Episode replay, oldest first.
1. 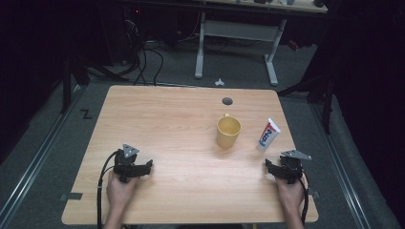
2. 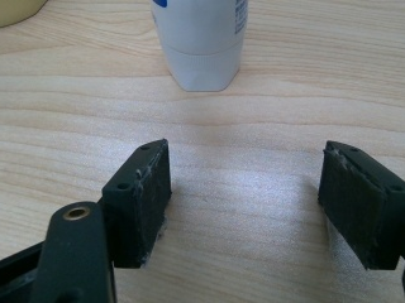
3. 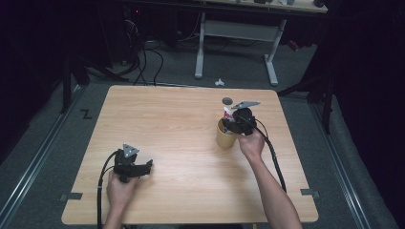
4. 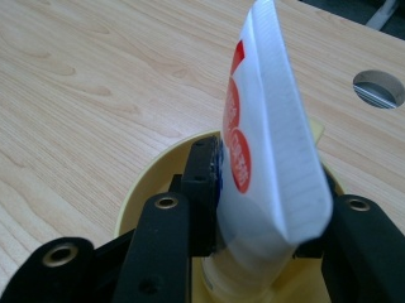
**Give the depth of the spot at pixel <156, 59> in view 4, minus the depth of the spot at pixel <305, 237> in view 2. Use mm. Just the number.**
188

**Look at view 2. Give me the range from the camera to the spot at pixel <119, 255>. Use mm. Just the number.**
71

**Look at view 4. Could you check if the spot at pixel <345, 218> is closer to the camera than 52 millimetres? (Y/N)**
N

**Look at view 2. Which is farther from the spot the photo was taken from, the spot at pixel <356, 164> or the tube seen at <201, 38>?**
tube seen at <201, 38>

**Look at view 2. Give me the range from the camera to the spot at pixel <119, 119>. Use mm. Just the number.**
128

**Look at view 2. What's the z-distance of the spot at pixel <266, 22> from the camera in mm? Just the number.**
156

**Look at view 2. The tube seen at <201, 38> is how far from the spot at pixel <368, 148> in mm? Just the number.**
83

